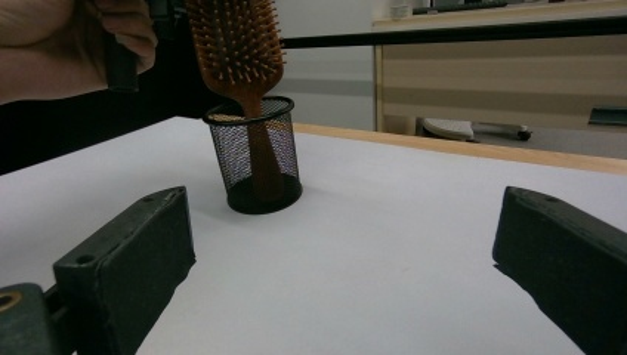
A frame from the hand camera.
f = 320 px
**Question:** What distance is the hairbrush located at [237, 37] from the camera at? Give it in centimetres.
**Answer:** 29.2 cm

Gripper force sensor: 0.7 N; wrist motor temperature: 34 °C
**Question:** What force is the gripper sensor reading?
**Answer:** The gripper force sensor reads 0.7 N.

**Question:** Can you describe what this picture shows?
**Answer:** A wooden hairbrush stands handle-down in a black mesh cup on a white table, with a hand at the upper left and dark gripper jaws on both sides.

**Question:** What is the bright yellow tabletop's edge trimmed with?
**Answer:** The tabletop is white, not yellow, and its far edge has a light wood-coloured trim.

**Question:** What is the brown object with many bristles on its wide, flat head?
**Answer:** A hairbrush

